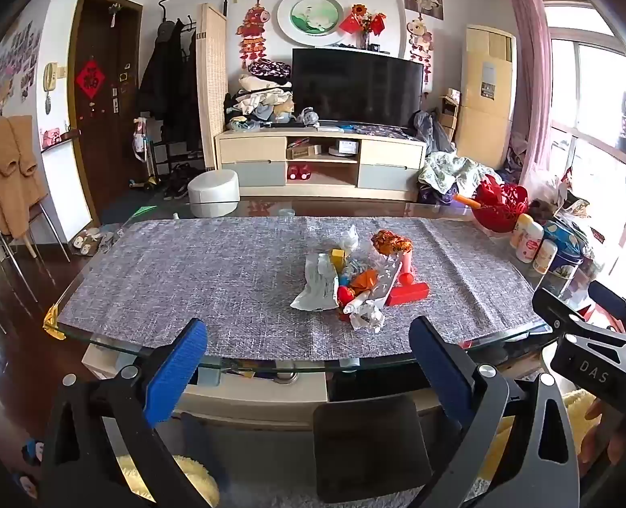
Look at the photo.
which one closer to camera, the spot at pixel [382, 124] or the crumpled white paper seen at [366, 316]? crumpled white paper seen at [366, 316]
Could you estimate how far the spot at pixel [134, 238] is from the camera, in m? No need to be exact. 0.53
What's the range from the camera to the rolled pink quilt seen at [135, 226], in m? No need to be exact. can't see any rolled pink quilt
